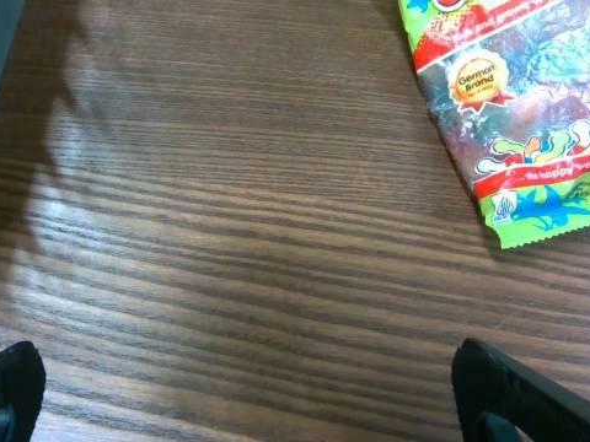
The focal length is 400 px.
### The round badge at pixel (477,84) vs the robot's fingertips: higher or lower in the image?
In the image, the round badge at pixel (477,84) appears higher than the robot's fingertips.

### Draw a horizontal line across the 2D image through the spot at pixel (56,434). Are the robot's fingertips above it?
Yes.

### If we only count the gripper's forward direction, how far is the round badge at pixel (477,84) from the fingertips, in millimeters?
Close to 116 millimeters.

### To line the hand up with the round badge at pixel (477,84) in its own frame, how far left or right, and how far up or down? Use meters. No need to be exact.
It's 0.10 meters right and 0.05 meters up.

